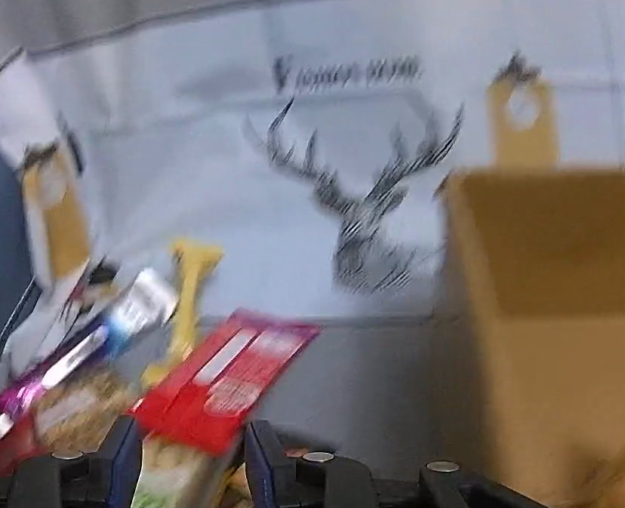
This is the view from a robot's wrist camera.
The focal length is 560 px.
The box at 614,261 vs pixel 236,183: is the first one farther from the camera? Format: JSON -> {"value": false}
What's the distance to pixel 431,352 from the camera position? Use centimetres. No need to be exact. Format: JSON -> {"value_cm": 35}
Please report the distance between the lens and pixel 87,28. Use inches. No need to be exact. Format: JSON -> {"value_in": 18}
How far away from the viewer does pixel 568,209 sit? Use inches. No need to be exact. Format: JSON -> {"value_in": 11}
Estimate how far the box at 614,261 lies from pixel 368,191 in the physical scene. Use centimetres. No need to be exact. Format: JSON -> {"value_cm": 23}
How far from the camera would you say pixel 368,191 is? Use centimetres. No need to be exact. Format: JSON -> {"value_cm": 49}
